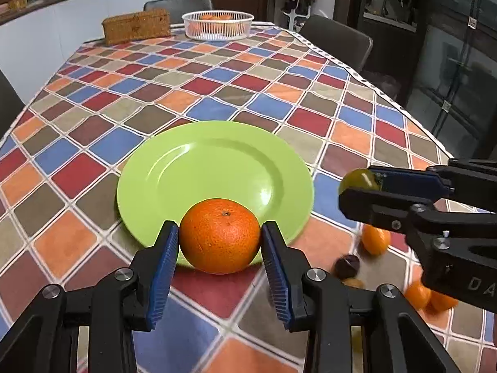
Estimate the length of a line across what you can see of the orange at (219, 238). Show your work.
Actual size ≈ 3.7 cm
Opposite edges: (219, 198), (219, 274)
Size in the image = 274 - 198 = 76 px
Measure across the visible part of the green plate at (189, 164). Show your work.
Actual size ≈ 22.0 cm
Opposite edges: (118, 185), (311, 180)
Size in the image = √((311 - 118)² + (185 - 180)²) = 193 px
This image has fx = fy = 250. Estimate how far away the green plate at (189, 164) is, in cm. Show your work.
Depth = focal length · actual size / size in the image = 250 · 22.0 / 193 = 28.5 cm
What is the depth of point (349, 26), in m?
1.61
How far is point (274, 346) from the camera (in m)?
0.16
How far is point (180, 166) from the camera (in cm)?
31.0
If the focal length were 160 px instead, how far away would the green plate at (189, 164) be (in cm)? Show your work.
Depth = focal length · actual size / size in the image = 160 · 22.0 / 193 = 18.2 cm
